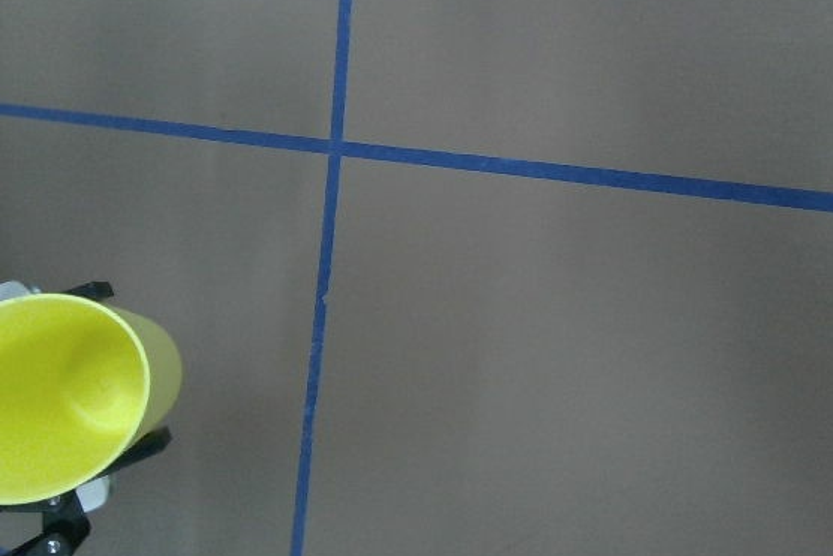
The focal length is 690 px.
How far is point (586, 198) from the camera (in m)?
0.408
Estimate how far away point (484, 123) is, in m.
0.431
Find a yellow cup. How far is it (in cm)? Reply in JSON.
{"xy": [92, 372], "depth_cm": 33.3}
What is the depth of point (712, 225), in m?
0.382
